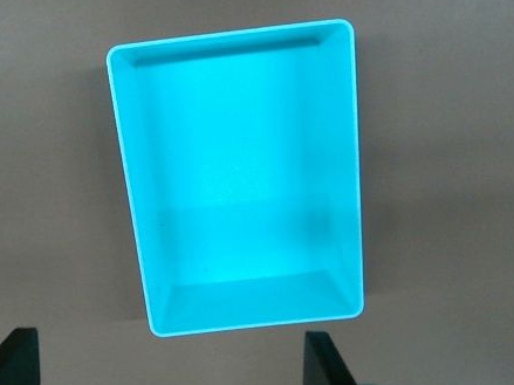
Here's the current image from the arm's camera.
Using the gripper's own axes, the move from the fingertips to the turquoise bin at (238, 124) is 54 mm right, 77 mm up and 392 mm forward.
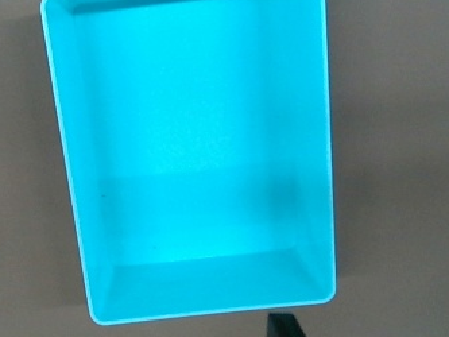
Using the gripper's own axes, the move from the fingertips to the turquoise bin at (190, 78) is 54 mm right, 73 mm up and 393 mm forward.
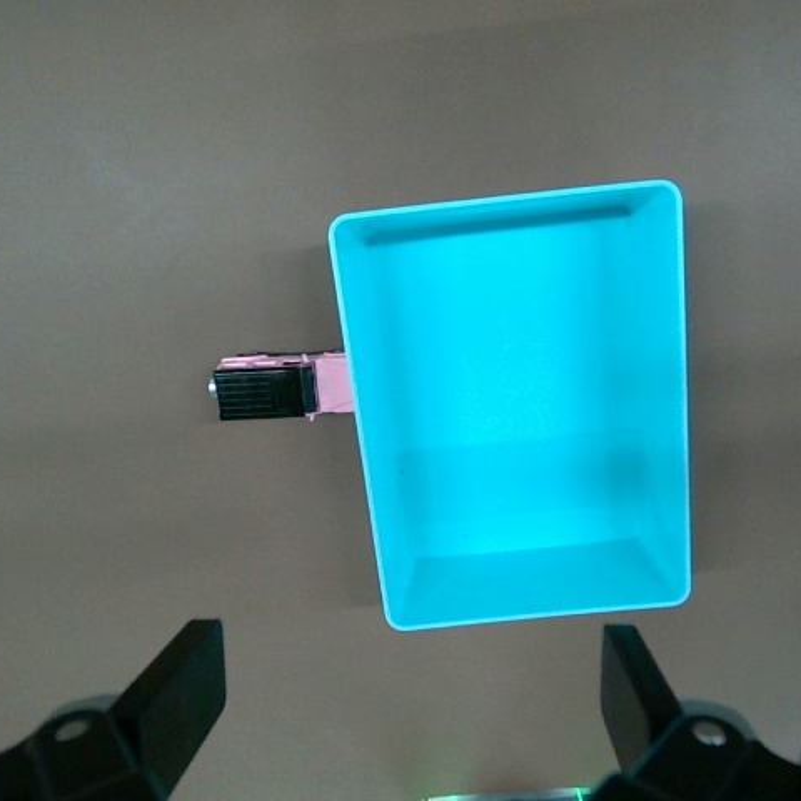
Using the gripper's own axes, the move from the fingertips to the turquoise bin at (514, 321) is 59 mm right, 84 mm up and 391 mm forward.
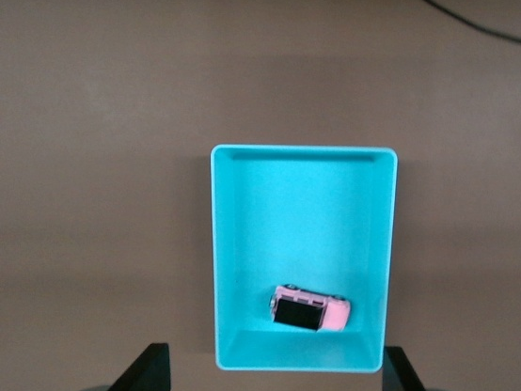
Using the gripper's own axes, the move from the fingertips to the turquoise bin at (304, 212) is 16 mm right, 25 mm up and 419 mm forward.
